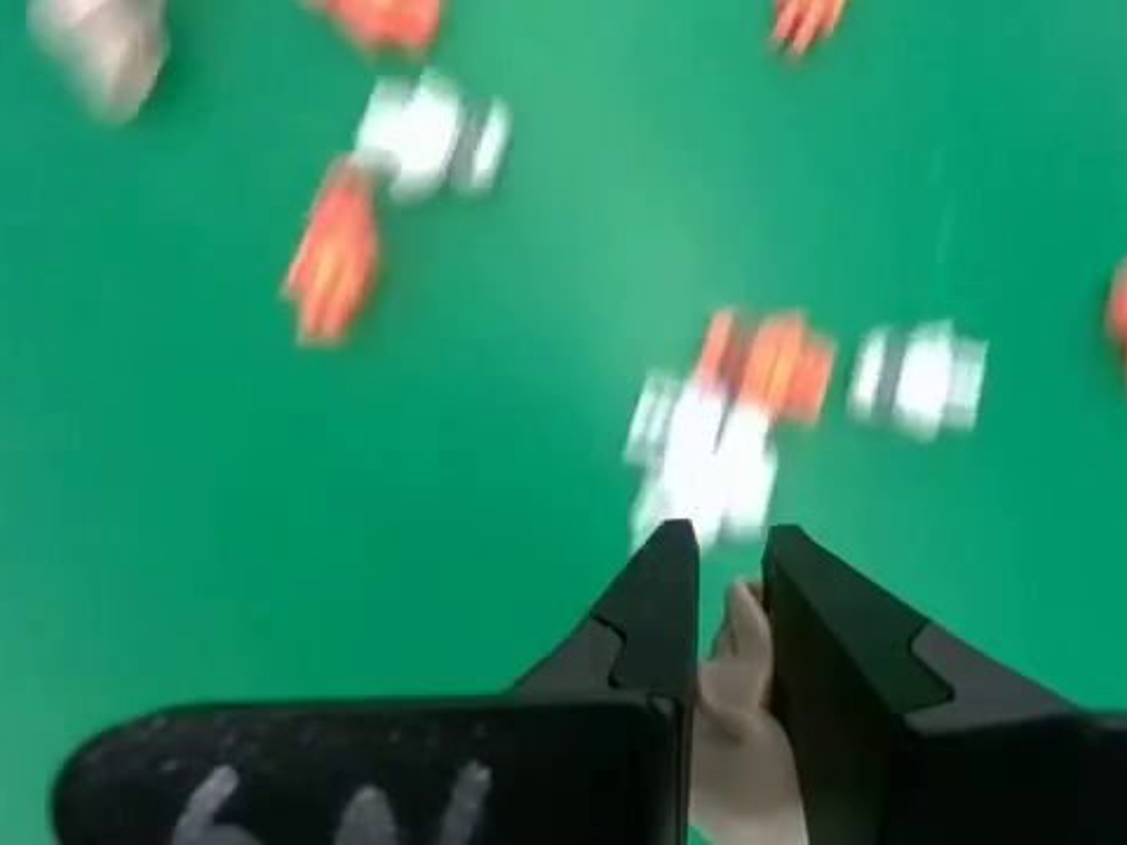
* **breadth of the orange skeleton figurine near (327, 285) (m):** 0.021
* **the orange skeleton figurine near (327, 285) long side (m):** 0.049
